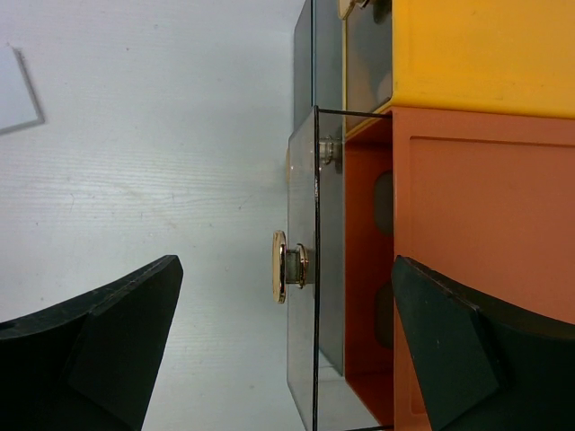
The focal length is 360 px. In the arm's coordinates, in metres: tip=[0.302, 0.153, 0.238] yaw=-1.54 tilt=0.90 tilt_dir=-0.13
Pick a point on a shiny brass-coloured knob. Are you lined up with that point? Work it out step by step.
Shiny brass-coloured knob: pixel (290, 264)
Going straight down, the gripper lands at: (244, 238)
Offset right in the picture ~ 0.009 m
Offset up in the picture ~ -0.004 m
Picture right, in the arm's axes = (cos(yaw), sin(yaw)) = (cos(-1.54), sin(-1.54)) = (0.031, -1.000)
Picture up, in the arm's axes = (-sin(yaw), cos(yaw)) = (1.000, 0.031)
Move = offset right * picture right + offset up * picture up = 0.009 * (0.031, -1.000) + (-0.004) * (1.000, 0.031) = (-0.004, -0.009) m
Target = tip + move = (0.302, 0.153) + (-0.004, -0.009) = (0.298, 0.144) m
Distance to move = sqrt((-0.004)**2 + (-0.009)**2) = 0.010 m
Lined up (within 0.02 m)? 0.010 < 0.02, so yes
